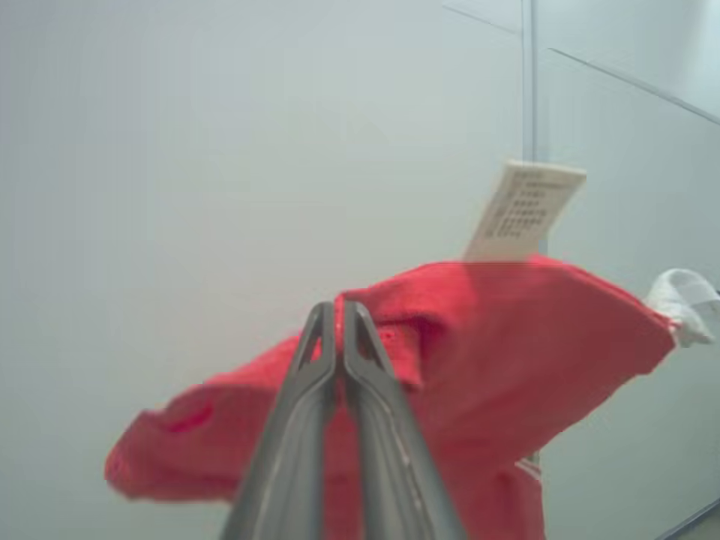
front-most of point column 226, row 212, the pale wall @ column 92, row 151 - the pale wall @ column 92, row 151
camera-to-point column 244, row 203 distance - 37.4 centimeters
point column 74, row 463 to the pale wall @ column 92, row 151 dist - 29.1 centimeters
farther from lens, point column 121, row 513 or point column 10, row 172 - point column 121, row 513
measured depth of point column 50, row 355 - 31.3 centimeters
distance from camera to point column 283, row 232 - 40.1 centimeters
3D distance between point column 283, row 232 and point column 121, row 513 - 33.3 centimeters
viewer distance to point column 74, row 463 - 33.5 centimeters
